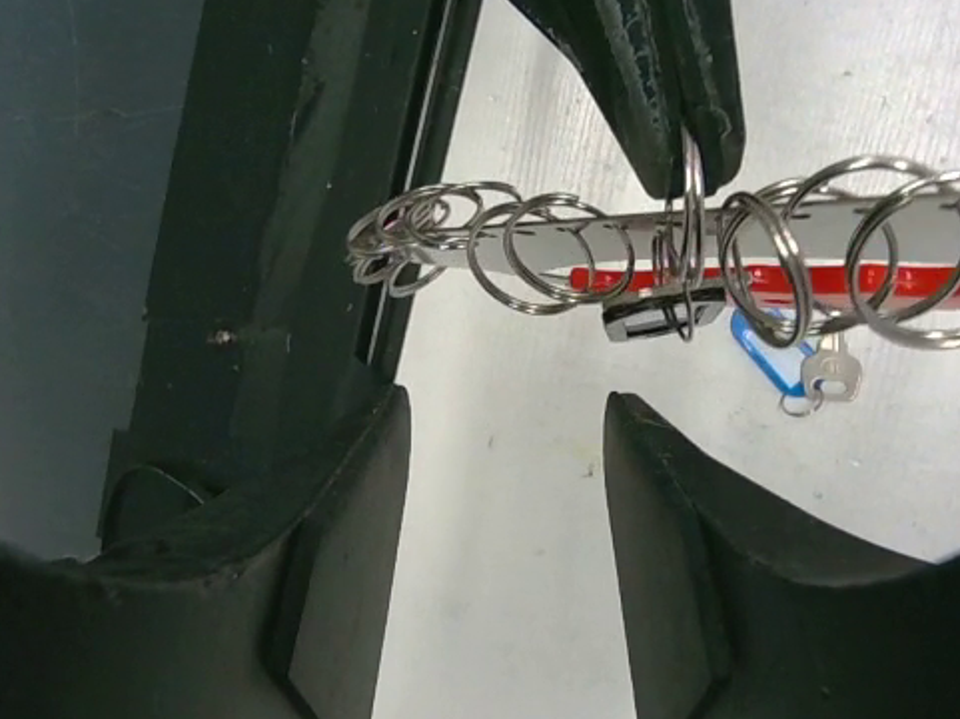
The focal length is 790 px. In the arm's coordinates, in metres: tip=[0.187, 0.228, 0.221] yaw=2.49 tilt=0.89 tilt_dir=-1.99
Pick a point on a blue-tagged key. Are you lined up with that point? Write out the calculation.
Blue-tagged key: at (779, 364)
Spot straight below the gripper: (642, 348)
Gap right in the image ≈ 0.060 m
Gap up in the image ≈ -0.007 m
Image right, in the arm's axes = (cos(yaw), sin(yaw)) = (cos(2.49), sin(2.49)) = (-0.795, 0.606)
Image up, in the arm's axes = (-sin(yaw), cos(yaw)) = (-0.606, -0.795)
Move = gap right × image right + gap up × image up = 0.060 × (-0.795, 0.606) + (-0.007) × (-0.606, -0.795) = (-0.043, 0.042) m
Target = tip + move = (0.187, 0.228) + (-0.043, 0.042) = (0.144, 0.270) m
Distance to move = √((-0.043)² + 0.042²) = 0.060 m
Lined up (within 0.02 m)? 0.060 ≥ 0.02, so no
